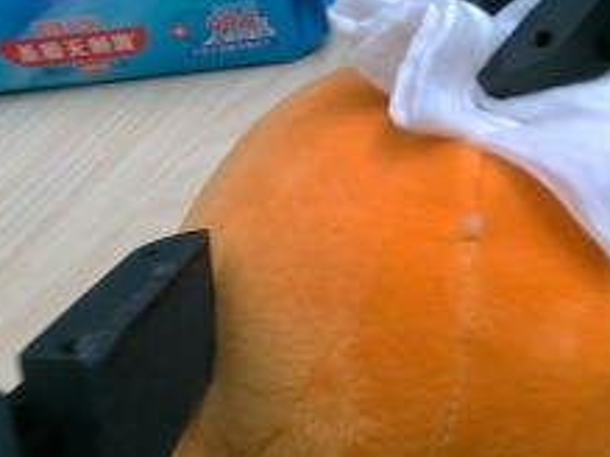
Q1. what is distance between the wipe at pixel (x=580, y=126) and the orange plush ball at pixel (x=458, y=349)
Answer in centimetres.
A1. 4.2

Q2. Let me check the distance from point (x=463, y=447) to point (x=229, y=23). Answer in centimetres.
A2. 23.1

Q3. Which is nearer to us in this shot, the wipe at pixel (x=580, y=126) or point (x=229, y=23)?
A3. wipe at pixel (x=580, y=126)

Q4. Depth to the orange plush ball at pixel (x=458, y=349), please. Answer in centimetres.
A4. 7.3

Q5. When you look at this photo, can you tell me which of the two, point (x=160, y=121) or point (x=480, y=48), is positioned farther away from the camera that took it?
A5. point (x=160, y=121)

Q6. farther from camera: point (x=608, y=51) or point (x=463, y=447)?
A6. point (x=608, y=51)

